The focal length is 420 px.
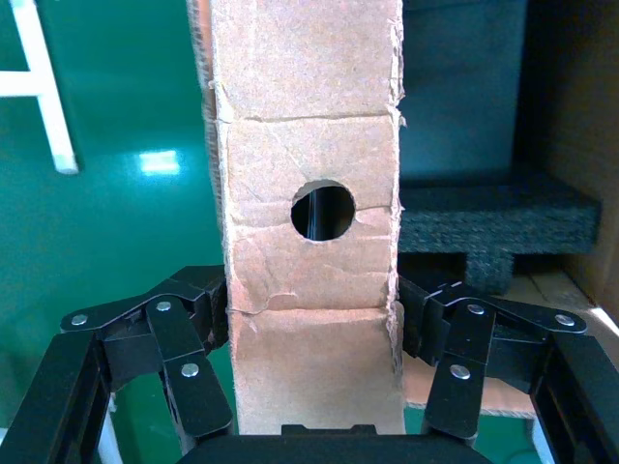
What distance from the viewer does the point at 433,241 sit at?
392mm

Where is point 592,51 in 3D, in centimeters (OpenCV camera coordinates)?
(23.9, -15.3, 38.0)

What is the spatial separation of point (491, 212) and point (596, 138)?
0.106 m

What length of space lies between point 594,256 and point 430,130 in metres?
0.182

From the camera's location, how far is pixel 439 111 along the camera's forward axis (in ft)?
1.410

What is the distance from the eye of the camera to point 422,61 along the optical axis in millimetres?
414

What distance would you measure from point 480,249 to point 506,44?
189 millimetres

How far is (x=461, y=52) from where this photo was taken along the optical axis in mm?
407

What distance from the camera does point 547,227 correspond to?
36.9 centimetres

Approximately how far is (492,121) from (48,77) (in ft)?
4.637

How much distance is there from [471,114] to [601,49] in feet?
0.349

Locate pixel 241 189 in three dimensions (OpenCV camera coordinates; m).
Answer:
(-0.020, -0.012, 0.122)

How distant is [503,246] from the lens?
15.03 inches

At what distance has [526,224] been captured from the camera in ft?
1.216

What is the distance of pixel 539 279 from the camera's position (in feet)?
1.379

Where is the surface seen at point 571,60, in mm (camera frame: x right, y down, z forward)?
(241, -159, 412)

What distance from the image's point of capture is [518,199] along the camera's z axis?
15.57 inches
